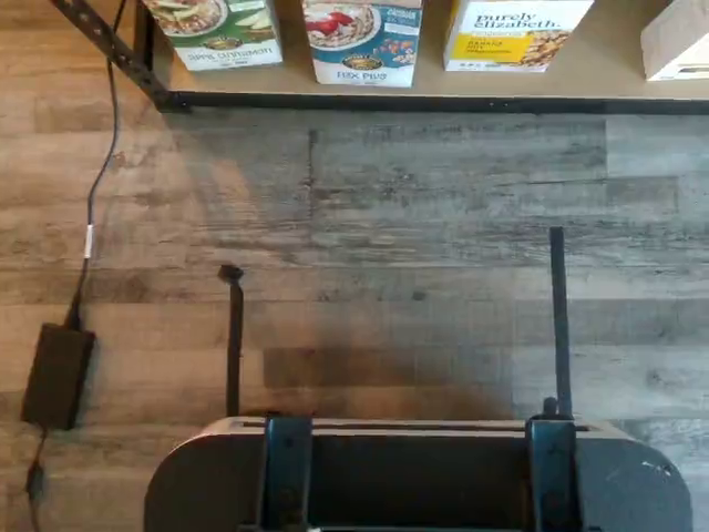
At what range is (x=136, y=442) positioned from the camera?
3.120 ft

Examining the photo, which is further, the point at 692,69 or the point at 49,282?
the point at 49,282

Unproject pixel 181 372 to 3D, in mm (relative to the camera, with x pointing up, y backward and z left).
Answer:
(-135, -954, 260)

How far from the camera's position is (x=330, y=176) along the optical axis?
3.146 feet

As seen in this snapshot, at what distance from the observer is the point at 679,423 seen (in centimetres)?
93.1

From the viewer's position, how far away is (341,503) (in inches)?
24.31

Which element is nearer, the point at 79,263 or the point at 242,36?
the point at 242,36

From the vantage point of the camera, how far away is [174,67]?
890mm

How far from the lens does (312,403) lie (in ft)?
3.098

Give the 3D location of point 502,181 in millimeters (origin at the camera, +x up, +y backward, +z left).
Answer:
(138, -952, -197)

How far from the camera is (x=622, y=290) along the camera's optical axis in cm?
94.0

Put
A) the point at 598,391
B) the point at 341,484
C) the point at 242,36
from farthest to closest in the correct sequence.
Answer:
the point at 598,391 > the point at 242,36 > the point at 341,484

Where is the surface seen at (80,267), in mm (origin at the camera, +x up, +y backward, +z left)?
(15, -965, 407)

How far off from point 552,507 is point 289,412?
45.3 cm

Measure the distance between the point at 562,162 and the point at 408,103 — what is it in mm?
236

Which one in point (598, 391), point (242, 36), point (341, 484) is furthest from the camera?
point (598, 391)

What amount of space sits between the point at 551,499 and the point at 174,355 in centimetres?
57.8

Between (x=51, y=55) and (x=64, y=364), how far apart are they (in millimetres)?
448

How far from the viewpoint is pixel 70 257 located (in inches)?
38.06

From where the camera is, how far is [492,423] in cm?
67.8

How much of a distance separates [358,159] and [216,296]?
11.15 inches

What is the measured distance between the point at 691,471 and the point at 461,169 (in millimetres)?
526

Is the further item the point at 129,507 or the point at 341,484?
the point at 129,507
